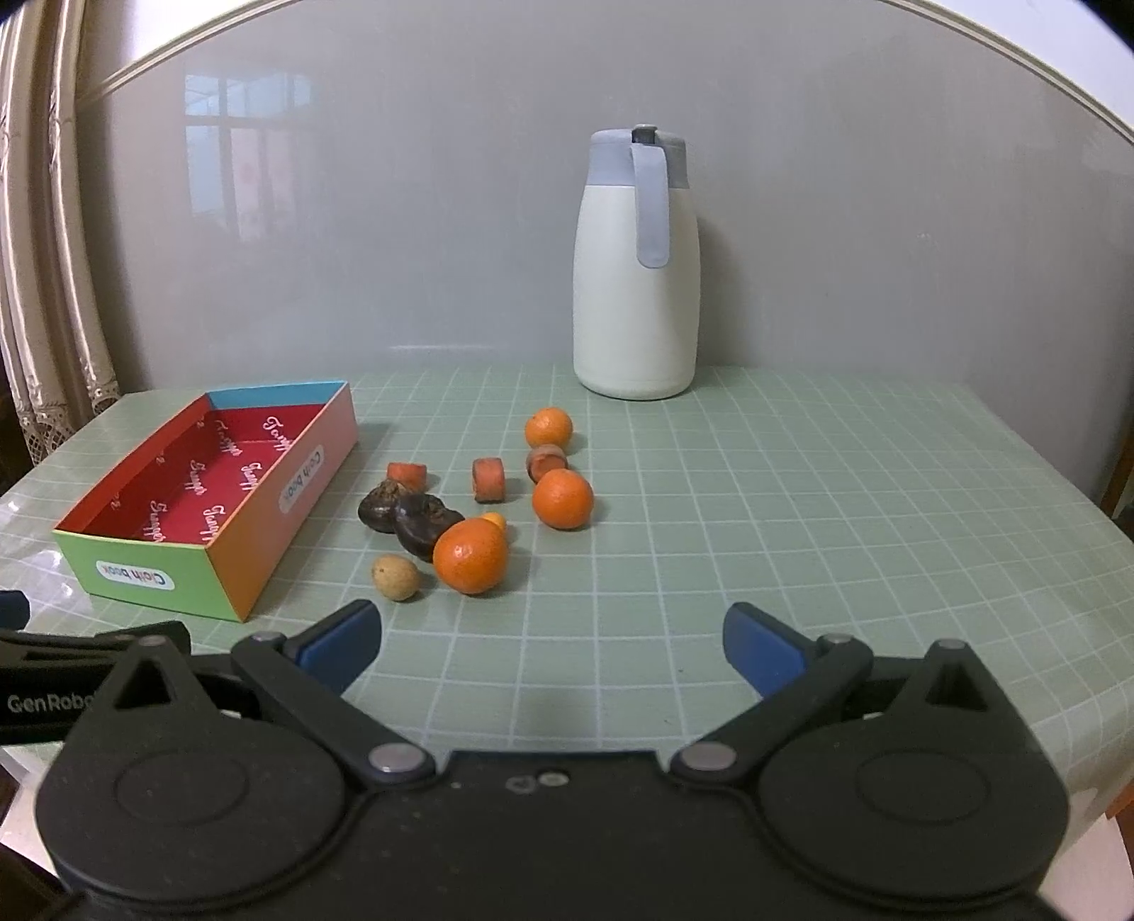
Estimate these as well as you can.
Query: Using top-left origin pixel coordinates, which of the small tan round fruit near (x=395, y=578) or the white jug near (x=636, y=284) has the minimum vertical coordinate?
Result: the white jug
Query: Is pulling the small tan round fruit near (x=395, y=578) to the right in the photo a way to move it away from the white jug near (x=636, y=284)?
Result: no
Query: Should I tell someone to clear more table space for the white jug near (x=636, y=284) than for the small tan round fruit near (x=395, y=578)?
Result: yes
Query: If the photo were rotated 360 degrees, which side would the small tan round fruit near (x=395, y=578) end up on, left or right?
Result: left
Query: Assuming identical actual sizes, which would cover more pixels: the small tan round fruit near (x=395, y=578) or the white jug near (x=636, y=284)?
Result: the small tan round fruit
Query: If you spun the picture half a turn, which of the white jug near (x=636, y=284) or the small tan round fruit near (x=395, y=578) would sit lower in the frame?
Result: the white jug
